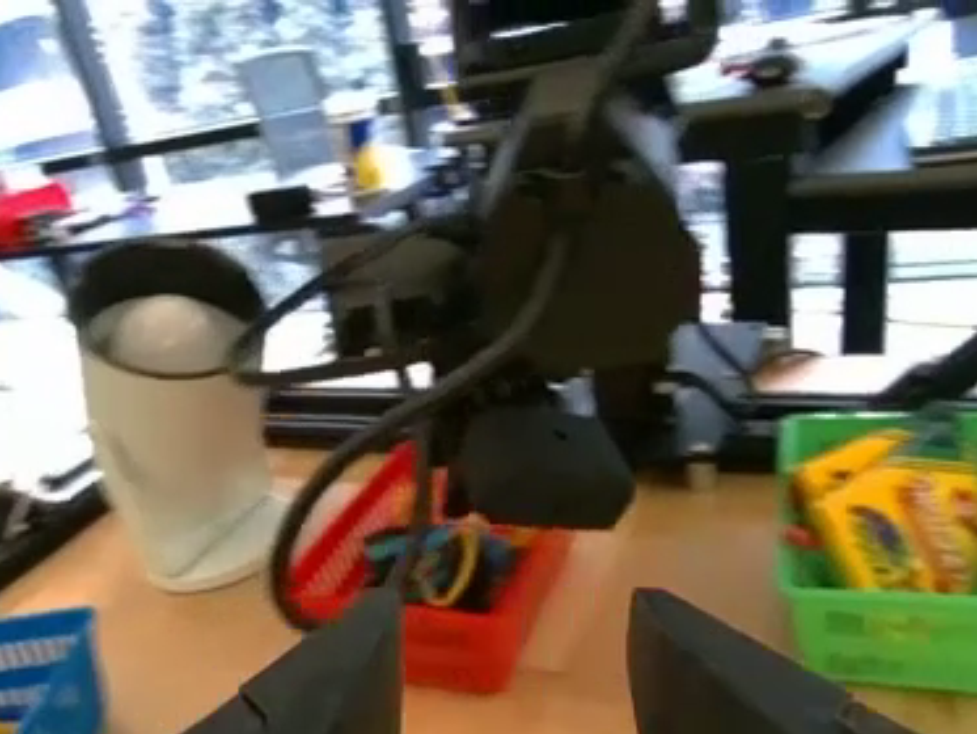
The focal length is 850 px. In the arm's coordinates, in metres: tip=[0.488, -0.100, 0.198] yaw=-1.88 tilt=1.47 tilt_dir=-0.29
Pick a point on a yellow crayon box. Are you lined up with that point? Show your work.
Yellow crayon box: pixel (899, 512)
Where the gripper would land if lowered vertically: below the image
Offset right in the image ≈ 0.172 m
Offset up in the image ≈ 0.231 m
Image right, in the arm's axes = (cos(yaw), sin(yaw)) = (cos(-1.88), sin(-1.88)) = (-0.304, -0.953)
Image up, in the arm's axes = (-sin(yaw), cos(yaw)) = (0.953, -0.304)
Move = offset right * image right + offset up * image up = 0.172 * (-0.304, -0.953) + 0.231 * (0.953, -0.304) = (0.168, -0.234) m
New position = tip + move = (0.488, -0.100) + (0.168, -0.234) = (0.656, -0.334) m
Length of the move = sqrt(0.168^2 + (-0.234)^2) = 0.288 m
Lined up (within 0.02 m)? 0.288 >= 0.02, so no
